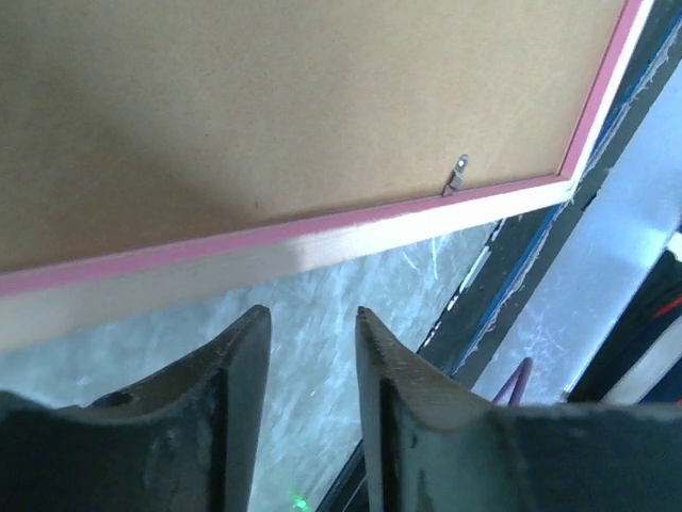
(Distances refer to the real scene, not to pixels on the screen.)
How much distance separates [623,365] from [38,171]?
3.226 ft

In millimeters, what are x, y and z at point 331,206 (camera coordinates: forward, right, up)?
(174, -3, 19)

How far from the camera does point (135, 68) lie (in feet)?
0.357

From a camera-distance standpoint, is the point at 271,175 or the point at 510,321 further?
the point at 510,321

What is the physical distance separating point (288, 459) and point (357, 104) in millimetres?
199

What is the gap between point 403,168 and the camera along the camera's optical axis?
191 millimetres

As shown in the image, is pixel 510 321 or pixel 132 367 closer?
pixel 132 367

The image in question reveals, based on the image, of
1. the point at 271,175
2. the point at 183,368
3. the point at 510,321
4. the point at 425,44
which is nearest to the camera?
the point at 183,368

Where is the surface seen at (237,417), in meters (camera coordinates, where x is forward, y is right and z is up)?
(0.102, -0.023, -0.036)

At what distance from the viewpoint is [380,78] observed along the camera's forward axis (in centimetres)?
16.3

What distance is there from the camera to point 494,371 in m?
0.420

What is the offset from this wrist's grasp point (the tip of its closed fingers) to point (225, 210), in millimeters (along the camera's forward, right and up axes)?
(-5, -27, 33)

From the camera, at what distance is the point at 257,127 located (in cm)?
13.8

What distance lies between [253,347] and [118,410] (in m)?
0.056

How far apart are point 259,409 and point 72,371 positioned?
0.063 metres

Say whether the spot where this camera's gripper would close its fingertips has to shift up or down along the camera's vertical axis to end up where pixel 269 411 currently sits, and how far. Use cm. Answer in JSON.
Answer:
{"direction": "down", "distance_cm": 5.8}

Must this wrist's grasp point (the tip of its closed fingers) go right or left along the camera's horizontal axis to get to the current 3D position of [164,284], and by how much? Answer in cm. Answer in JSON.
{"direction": "left", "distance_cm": 4.2}

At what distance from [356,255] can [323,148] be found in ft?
0.147

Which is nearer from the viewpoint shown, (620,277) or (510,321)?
(510,321)

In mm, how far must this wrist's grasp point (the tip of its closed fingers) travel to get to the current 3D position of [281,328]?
59

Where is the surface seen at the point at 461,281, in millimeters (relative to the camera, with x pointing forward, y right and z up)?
(301, 79, -16)

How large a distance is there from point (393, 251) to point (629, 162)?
0.292 meters

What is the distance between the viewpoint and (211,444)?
8.2 centimetres

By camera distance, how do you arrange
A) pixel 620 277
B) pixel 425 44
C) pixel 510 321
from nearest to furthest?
1. pixel 425 44
2. pixel 510 321
3. pixel 620 277

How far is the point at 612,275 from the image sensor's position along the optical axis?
55.9 cm

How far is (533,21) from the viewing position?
205 millimetres

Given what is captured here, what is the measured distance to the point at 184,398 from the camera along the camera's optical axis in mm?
74
